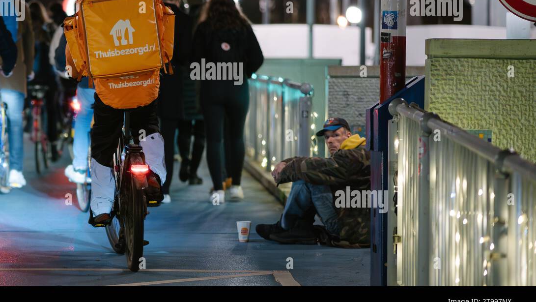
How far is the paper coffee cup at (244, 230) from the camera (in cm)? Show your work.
Edge pixels: (243, 220), (243, 242)
Real span ≈ 16.4 cm
Apparent span = 242 − 220 = 22 px
Focal length ≈ 1090 px
Distance = focal length × real span / apparent span = 1090 × 16.4 / 22 = 812.5 cm
